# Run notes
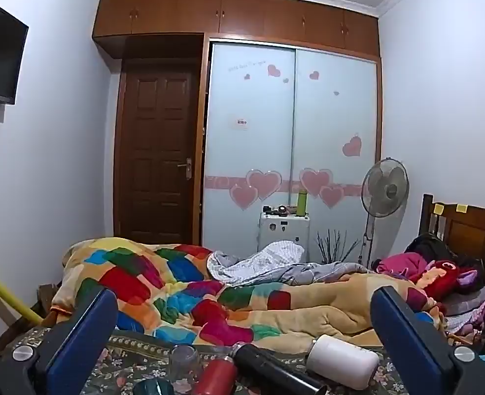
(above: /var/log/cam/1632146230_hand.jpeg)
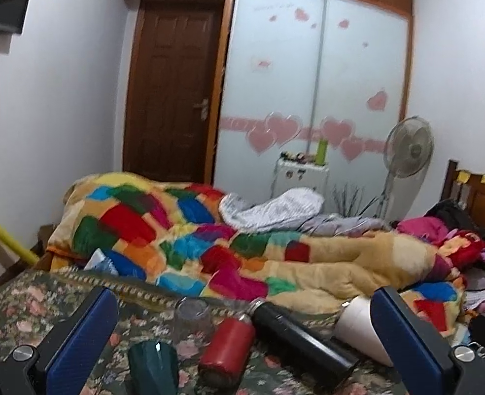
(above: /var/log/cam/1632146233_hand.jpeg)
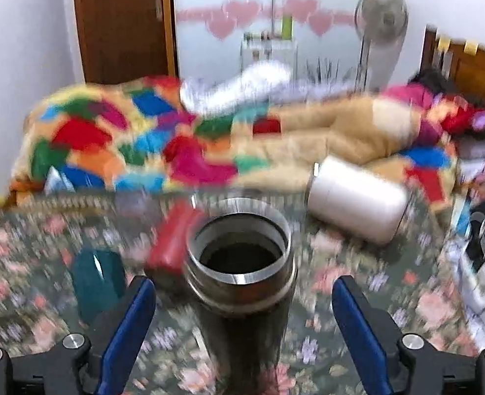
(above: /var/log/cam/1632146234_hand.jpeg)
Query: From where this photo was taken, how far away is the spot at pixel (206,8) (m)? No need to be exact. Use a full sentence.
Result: The z-distance from the camera to the spot at pixel (206,8) is 1.8 metres.
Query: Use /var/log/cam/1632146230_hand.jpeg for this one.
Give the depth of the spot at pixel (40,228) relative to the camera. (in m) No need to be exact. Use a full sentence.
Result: Along the camera's viewing axis, the spot at pixel (40,228) is 1.7 metres out.
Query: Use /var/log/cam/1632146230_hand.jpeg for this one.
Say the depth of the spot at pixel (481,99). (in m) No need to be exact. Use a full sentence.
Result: The distance between the lens and the spot at pixel (481,99) is 1.2 metres.
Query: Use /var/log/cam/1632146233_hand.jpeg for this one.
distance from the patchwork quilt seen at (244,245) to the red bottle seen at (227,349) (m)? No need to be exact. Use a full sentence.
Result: The actual distance between the patchwork quilt seen at (244,245) and the red bottle seen at (227,349) is close to 0.6 metres.
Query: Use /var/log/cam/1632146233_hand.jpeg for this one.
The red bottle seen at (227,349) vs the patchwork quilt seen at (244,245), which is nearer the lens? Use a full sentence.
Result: Of the red bottle seen at (227,349) and the patchwork quilt seen at (244,245), the lower depth value goes to the red bottle.
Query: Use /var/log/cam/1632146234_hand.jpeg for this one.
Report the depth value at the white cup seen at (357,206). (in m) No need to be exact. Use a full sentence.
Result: The depth at the white cup seen at (357,206) is 0.4 metres.
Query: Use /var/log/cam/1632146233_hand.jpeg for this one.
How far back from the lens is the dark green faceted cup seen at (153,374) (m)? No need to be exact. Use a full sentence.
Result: The photo places the dark green faceted cup seen at (153,374) at a depth of 0.3 metres.
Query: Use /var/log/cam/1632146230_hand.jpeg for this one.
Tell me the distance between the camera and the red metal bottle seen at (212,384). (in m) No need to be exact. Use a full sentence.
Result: In camera coordinates, the red metal bottle seen at (212,384) has a depth of 0.4 metres.
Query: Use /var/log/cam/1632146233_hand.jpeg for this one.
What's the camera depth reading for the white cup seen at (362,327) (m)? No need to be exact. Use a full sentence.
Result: The white cup seen at (362,327) is at a depth of 0.4 metres.
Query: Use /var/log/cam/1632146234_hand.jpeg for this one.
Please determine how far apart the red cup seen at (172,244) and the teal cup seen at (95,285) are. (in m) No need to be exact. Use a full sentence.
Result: In the real scene, the red cup seen at (172,244) and the teal cup seen at (95,285) are separated by 0.1 metres, point to point.
